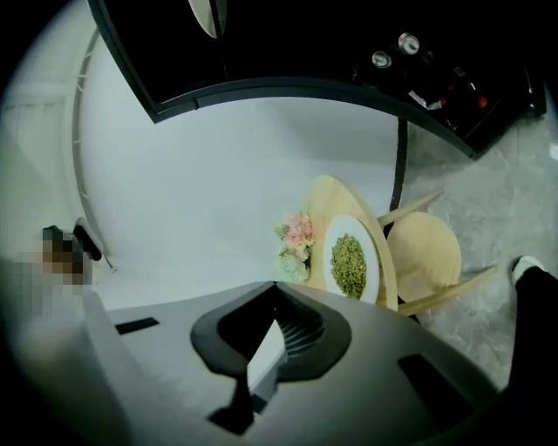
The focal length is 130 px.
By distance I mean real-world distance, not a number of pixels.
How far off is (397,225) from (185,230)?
1.151m

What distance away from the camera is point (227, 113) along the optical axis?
490mm

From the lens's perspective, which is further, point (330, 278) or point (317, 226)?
point (317, 226)

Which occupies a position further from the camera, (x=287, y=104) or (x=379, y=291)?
(x=287, y=104)

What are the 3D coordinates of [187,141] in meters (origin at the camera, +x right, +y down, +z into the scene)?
(-0.455, -0.391, 0.529)

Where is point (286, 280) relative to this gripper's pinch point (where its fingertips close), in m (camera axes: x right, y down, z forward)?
(0.035, 0.135, 0.275)

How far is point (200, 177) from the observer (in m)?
0.607

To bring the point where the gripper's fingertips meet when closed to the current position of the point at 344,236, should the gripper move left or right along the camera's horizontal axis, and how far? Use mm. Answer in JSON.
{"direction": "right", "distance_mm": 106}

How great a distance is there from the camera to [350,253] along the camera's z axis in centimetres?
16.4

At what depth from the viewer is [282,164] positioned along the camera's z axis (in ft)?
1.960

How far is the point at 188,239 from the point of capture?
0.753 m

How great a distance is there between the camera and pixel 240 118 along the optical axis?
0.504 m

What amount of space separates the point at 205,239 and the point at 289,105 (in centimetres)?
85.5

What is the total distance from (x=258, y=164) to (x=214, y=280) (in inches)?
34.25

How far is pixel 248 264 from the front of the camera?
82.8cm

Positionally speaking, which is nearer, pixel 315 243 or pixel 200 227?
pixel 315 243

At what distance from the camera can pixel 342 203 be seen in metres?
0.197

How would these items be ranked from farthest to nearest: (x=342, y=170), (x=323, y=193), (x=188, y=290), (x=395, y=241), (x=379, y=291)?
(x=188, y=290) → (x=342, y=170) → (x=395, y=241) → (x=323, y=193) → (x=379, y=291)

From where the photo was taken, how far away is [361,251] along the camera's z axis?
0.467ft

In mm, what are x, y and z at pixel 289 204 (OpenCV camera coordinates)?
(61, -77, 679)

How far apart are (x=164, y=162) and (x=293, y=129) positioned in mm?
704

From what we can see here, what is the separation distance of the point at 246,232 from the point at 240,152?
1.391ft

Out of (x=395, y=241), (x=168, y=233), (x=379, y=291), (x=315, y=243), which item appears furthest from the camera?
(x=168, y=233)

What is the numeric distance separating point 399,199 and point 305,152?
27.92 inches

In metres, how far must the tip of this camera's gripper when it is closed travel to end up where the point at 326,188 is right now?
0.226

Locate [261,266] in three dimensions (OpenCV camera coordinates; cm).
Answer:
(-10.8, 31.9, 83.9)

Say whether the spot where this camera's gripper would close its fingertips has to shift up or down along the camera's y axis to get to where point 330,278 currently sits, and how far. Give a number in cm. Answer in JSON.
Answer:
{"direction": "down", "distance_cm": 5.5}
